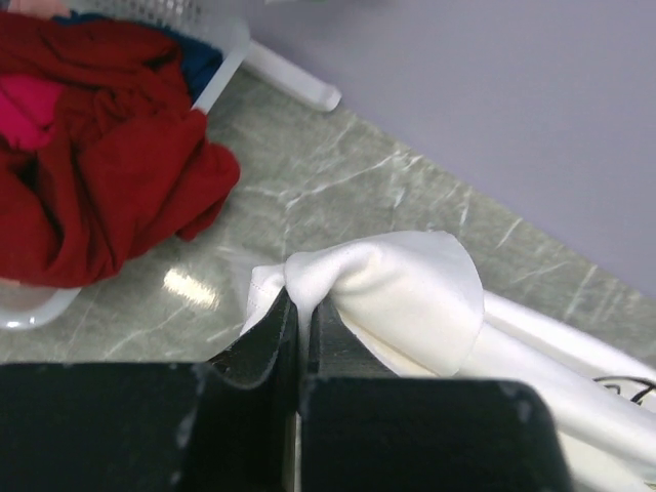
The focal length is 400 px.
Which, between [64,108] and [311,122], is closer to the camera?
[64,108]

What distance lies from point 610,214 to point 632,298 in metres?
0.208

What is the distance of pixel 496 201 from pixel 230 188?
39.2cm

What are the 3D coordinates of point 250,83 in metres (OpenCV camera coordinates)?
(-0.094, -0.205, 0.497)

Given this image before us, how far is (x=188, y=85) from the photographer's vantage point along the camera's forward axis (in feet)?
1.284

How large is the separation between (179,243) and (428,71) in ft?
1.079

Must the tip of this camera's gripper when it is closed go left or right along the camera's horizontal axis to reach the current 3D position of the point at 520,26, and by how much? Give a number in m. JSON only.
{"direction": "right", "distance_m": 0.174}

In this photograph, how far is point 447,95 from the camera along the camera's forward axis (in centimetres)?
44.8

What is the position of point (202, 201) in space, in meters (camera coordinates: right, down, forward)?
(-0.109, -0.042, 0.353)

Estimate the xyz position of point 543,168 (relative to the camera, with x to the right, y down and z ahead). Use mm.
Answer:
(264, -97, 484)

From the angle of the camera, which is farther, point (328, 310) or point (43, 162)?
point (43, 162)

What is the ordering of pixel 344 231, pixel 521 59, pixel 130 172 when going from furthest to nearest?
1. pixel 344 231
2. pixel 521 59
3. pixel 130 172

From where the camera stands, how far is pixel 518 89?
403 mm

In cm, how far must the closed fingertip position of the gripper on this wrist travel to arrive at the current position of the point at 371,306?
2.5

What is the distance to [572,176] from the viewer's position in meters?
0.477

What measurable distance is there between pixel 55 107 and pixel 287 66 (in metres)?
0.263

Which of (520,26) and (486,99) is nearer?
(520,26)

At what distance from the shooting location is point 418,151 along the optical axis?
552mm

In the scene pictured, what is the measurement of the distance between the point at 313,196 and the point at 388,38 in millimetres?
193

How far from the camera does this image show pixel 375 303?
15.6 cm

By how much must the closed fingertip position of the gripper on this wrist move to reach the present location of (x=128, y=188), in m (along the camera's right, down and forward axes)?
(-0.141, -0.063, 0.147)

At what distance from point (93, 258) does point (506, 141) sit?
1.451 feet

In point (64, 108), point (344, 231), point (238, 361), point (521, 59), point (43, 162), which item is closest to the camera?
point (238, 361)

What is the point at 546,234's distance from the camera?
595mm

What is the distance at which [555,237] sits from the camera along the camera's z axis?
598 millimetres

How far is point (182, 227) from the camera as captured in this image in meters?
0.381

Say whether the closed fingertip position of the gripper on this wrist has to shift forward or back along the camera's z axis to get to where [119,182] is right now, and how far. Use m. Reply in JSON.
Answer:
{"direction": "forward", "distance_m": 0.144}
